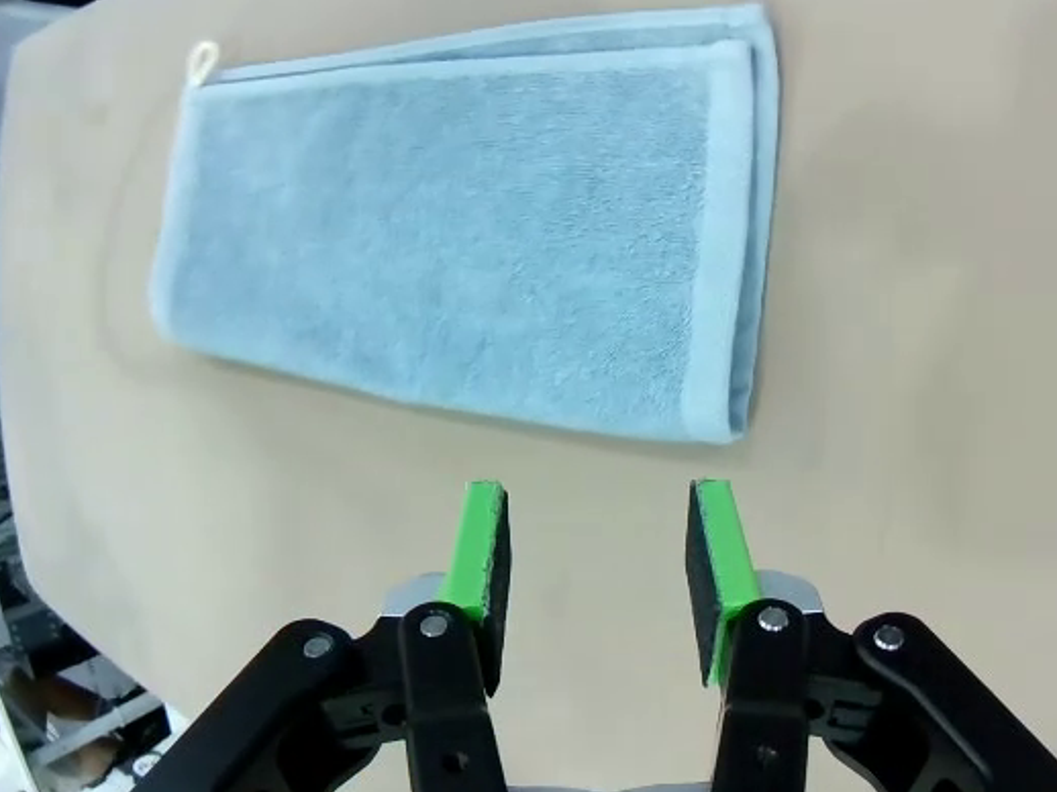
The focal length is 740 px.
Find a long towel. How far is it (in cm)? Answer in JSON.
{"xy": [466, 223], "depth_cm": 33.4}
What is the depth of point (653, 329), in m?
0.296
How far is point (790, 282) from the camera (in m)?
0.275
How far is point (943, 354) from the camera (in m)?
0.251
